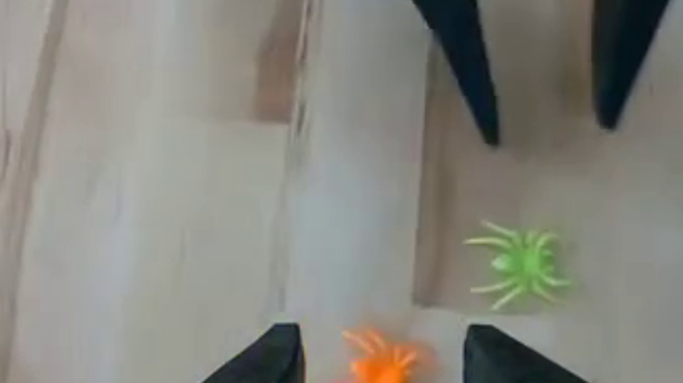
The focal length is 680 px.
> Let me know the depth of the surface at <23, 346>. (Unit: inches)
8 inches
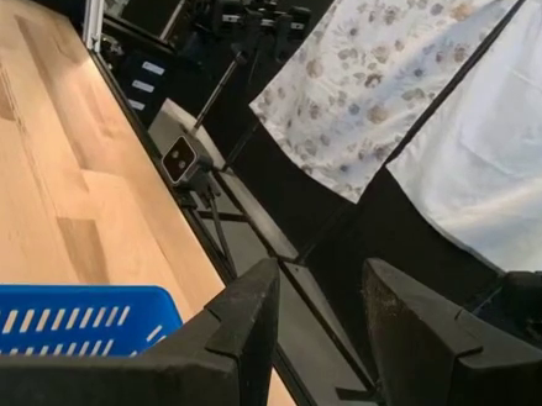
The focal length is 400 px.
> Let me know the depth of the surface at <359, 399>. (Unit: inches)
81 inches
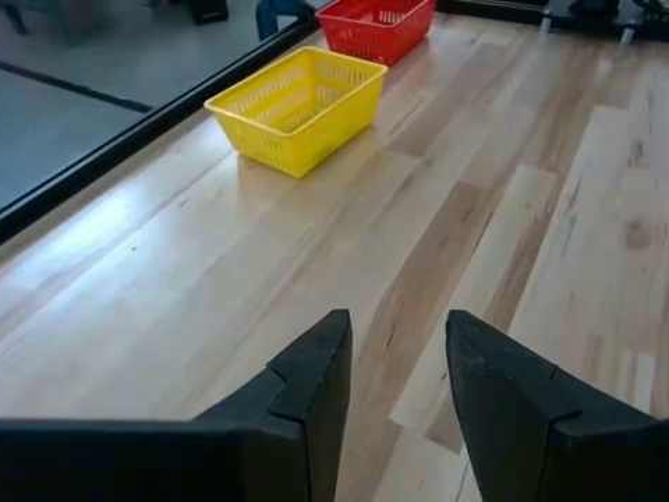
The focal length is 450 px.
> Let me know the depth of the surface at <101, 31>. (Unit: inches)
128 inches
